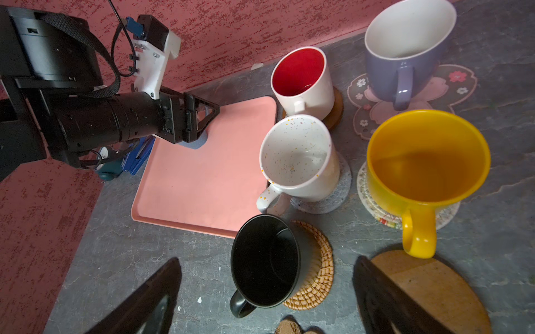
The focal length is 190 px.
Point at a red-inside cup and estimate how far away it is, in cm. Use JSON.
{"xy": [298, 72], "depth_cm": 31.0}
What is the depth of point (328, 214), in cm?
27.4
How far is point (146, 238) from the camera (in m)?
0.43
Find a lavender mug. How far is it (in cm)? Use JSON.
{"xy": [407, 34], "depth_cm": 25.2}
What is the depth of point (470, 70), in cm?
25.1
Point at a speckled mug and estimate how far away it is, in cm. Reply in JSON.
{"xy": [299, 164], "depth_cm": 30.7}
